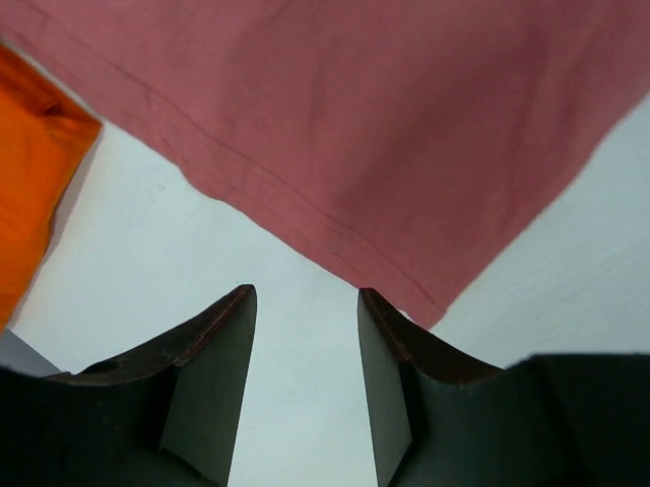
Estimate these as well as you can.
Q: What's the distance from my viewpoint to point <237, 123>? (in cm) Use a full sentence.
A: Measured from the camera, point <237, 123> is 22.6 cm away.
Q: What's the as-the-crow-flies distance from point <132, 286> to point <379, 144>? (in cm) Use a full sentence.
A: The Euclidean distance from point <132, 286> to point <379, 144> measures 21.6 cm.
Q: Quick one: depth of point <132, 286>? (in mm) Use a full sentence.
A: The distance from the camera to point <132, 286> is 304 mm.
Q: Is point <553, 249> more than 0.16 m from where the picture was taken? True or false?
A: True.
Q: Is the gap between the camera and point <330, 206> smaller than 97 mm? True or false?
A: False.
